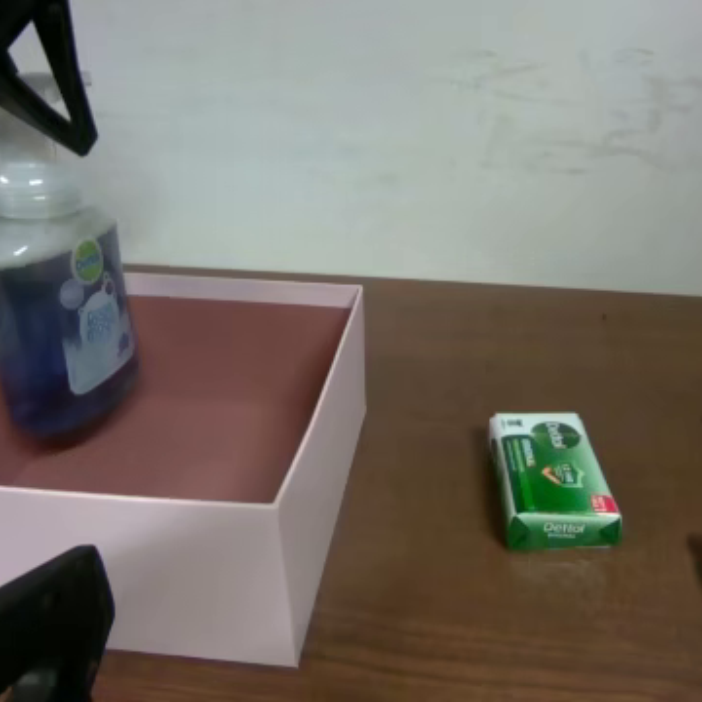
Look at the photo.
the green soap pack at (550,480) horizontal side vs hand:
right
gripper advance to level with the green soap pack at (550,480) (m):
0.200
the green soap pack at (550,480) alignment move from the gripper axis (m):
right by 0.070 / down by 0.128
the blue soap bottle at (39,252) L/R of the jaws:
left
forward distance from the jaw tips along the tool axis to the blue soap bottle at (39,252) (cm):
20.6
